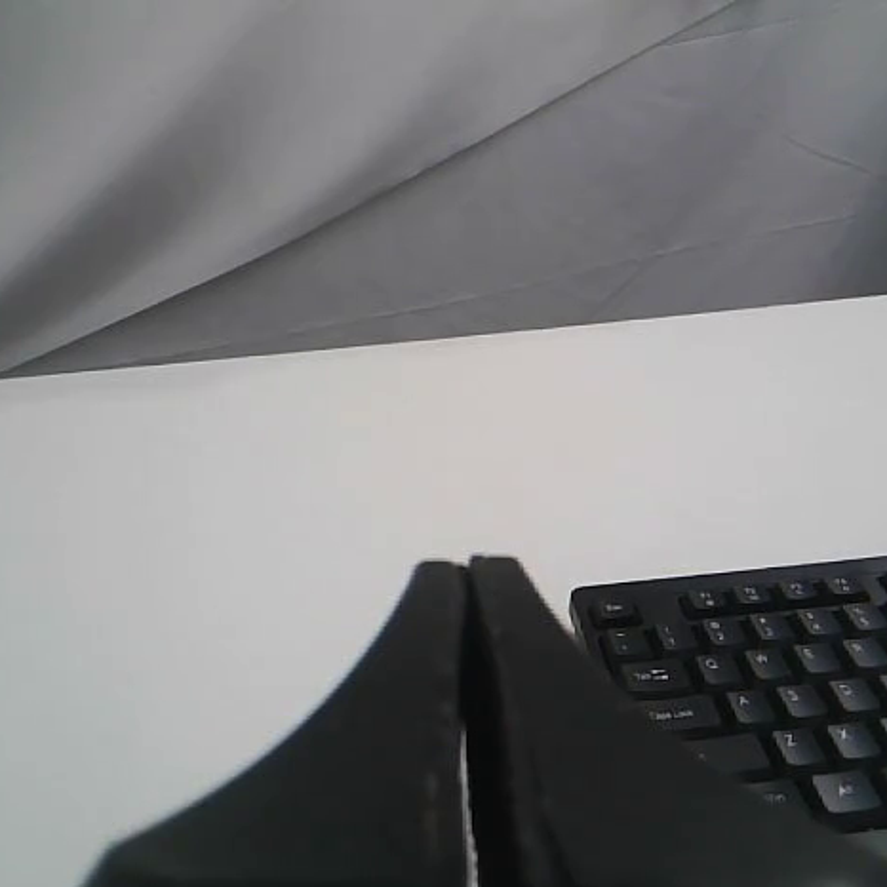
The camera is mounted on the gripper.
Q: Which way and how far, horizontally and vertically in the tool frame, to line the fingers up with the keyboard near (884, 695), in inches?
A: 5.9 right / 5.5 down
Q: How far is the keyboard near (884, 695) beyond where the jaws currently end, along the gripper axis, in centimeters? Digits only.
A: 17.9
